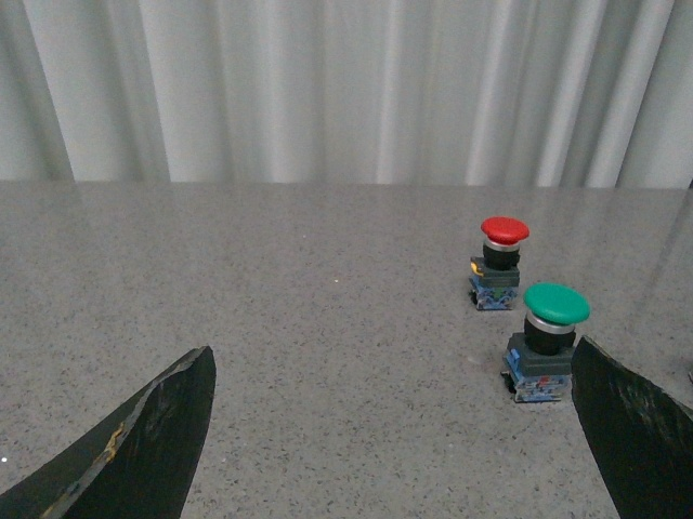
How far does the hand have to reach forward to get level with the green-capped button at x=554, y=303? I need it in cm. 13.5 centimeters or so.
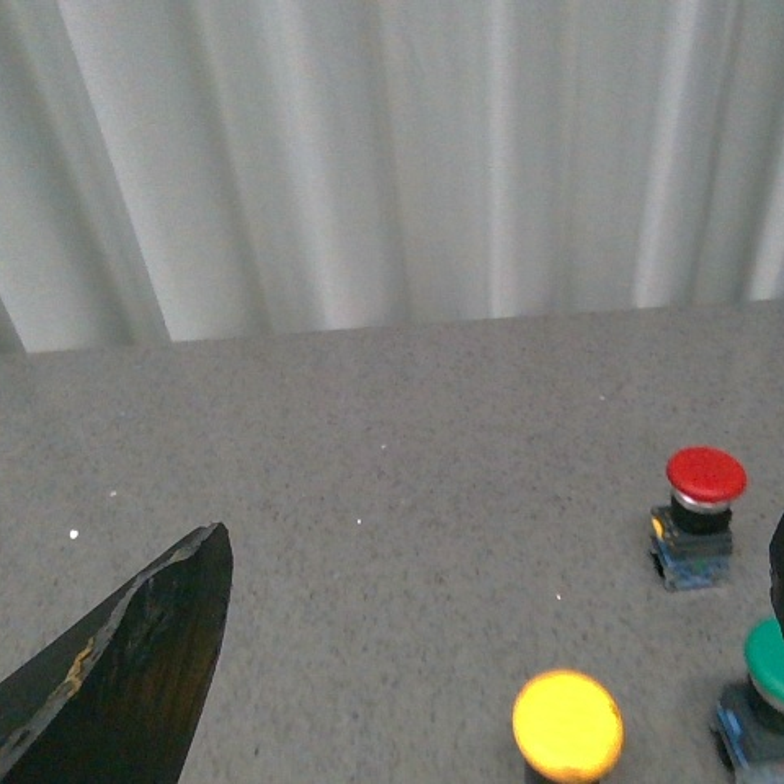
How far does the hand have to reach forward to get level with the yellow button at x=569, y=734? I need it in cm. 5.7 centimeters or so.
